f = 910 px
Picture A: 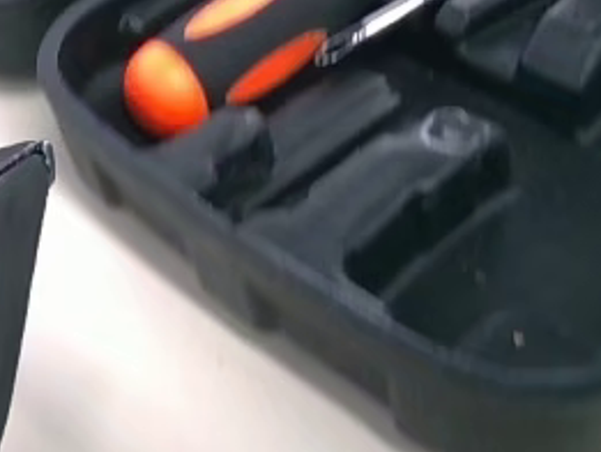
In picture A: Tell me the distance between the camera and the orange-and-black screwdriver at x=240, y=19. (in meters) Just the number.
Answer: 0.195
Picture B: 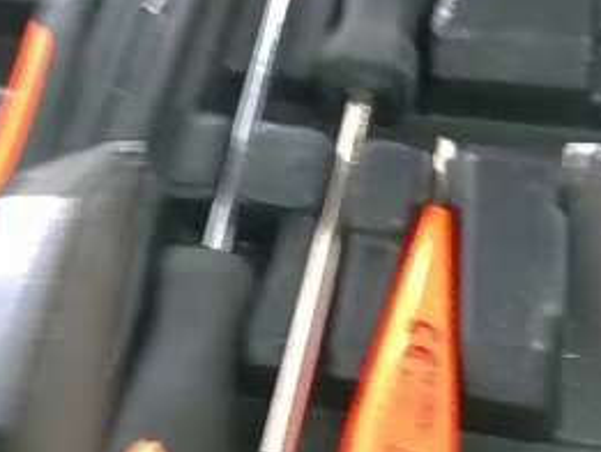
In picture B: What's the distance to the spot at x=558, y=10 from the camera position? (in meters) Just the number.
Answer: 0.201
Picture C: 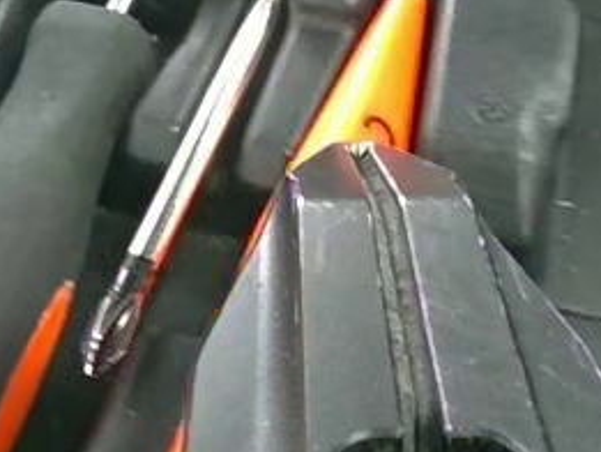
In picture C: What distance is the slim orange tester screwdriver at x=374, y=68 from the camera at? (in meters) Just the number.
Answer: 0.122
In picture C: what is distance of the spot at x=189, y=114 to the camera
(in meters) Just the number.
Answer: 0.124
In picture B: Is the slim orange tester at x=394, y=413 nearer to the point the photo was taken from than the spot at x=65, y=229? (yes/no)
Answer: No
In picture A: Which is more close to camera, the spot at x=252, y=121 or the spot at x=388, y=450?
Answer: spot at x=388, y=450
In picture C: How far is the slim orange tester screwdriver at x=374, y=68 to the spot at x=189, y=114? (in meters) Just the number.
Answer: 0.026
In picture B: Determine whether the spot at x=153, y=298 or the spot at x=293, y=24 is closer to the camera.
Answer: spot at x=153, y=298
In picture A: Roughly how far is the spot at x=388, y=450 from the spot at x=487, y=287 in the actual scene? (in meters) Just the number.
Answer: 0.034
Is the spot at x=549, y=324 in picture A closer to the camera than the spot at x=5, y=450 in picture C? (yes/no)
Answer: No
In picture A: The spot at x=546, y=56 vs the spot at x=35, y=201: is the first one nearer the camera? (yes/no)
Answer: No
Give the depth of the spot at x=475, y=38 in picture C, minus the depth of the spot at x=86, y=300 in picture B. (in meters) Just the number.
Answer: 0.043
